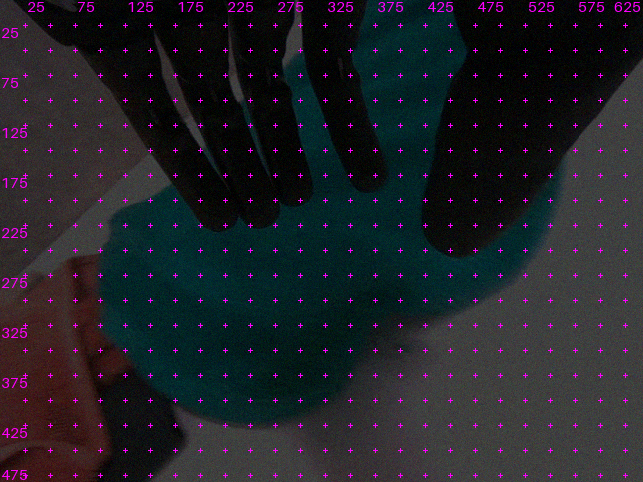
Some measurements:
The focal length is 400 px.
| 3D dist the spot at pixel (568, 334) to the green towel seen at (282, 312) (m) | 0.155 |
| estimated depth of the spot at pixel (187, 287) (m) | 0.293 |
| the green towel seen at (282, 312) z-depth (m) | 0.252 |
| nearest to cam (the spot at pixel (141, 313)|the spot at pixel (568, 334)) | spot at pixel (568, 334) |
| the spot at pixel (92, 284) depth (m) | 0.323 |
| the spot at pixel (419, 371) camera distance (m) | 0.189 |
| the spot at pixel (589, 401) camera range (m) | 0.151 |
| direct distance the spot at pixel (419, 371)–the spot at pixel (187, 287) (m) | 0.182 |
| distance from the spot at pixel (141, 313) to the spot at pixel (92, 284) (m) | 0.086 |
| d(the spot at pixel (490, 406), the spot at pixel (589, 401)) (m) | 0.036 |
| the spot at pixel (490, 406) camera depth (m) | 0.166 |
